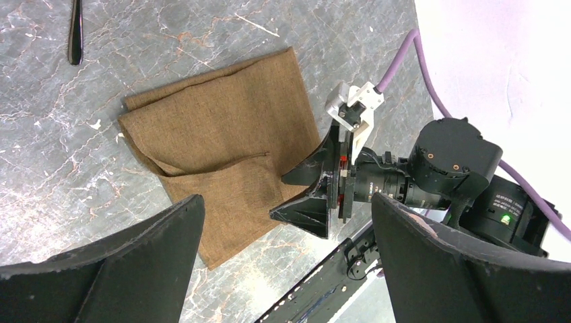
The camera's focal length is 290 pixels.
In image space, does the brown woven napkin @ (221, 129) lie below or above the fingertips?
In the image, the brown woven napkin @ (221, 129) is above the fingertips.
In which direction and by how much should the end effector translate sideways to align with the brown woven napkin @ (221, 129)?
Looks like 8.5 cm to the left.
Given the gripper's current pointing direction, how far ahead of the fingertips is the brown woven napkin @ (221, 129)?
About 19.0 cm along the axis.
